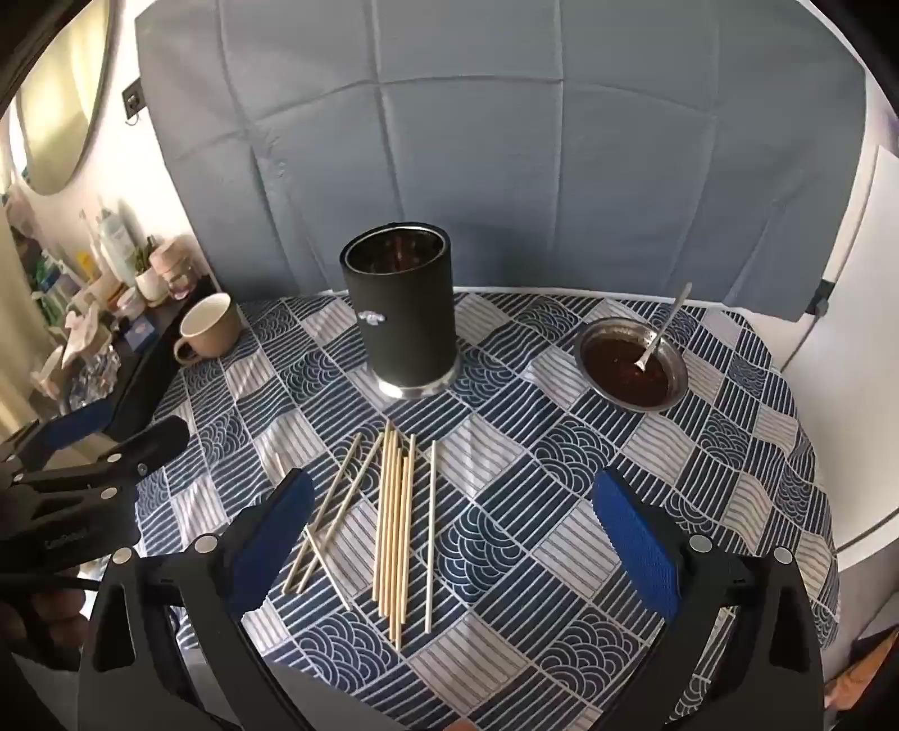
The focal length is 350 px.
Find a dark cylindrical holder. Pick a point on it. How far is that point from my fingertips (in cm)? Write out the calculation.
Where the fingertips would meet: at (451, 469), depth ≈ 12.9 cm
Dark cylindrical holder: at (400, 343), depth ≈ 34.2 cm
Ahead = object depth − fingertip depth = 34.2 − 12.9 = 21.3 cm
Right of the fingertips ≈ -4.9 cm
Down from the fingertips ≈ -6.7 cm
Total distance = √(ahead² + right² + down²) = √(21.3² + (-4.9)² + (-6.7)²) = 22.9 cm
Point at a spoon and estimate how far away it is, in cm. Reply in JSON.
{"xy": [679, 303], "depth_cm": 38.4}
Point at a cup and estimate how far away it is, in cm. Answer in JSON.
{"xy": [210, 328], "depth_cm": 41.6}
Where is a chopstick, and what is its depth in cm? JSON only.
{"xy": [357, 440], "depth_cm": 36.0}
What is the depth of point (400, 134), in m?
0.335
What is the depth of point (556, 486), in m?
0.316
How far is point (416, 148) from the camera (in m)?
0.350
